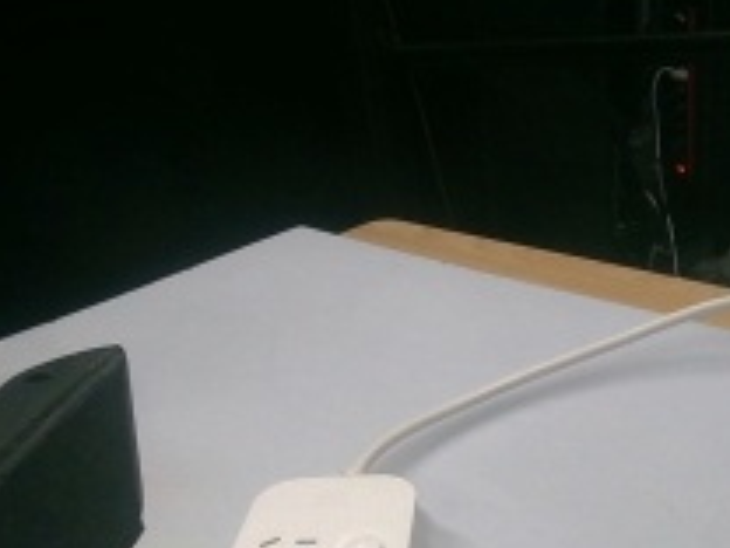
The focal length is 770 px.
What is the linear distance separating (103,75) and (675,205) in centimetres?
163.2

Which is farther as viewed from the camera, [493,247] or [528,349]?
[493,247]

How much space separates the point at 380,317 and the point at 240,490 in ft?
0.657

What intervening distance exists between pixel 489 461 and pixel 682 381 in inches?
4.86

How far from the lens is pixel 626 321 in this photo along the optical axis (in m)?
0.472

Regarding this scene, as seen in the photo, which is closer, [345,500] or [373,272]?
[345,500]

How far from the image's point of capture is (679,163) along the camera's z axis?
2.031m

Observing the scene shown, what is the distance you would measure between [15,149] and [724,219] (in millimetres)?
1793

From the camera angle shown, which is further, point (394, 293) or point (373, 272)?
point (373, 272)

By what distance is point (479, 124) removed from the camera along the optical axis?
1.635 m

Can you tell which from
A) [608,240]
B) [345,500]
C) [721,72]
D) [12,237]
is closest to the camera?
[345,500]

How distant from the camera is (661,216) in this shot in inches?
77.89

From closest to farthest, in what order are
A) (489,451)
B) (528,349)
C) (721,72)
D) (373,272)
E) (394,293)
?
1. (489,451)
2. (528,349)
3. (394,293)
4. (373,272)
5. (721,72)

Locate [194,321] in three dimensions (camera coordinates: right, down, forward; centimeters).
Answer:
(-12.8, 3.7, 58.2)

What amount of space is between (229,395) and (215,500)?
0.106 metres

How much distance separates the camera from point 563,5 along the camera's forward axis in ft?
5.075

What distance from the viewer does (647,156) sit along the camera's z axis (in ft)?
6.407

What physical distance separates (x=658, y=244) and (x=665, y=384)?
1723 mm

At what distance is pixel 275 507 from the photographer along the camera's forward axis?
30.4 centimetres

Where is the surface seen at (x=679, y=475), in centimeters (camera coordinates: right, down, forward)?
(14.0, 9.0, 32.7)

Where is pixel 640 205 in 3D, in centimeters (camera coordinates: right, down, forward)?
(72.1, -17.8, 197.8)

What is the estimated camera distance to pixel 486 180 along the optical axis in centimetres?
167.8

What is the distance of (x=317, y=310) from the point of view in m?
0.566
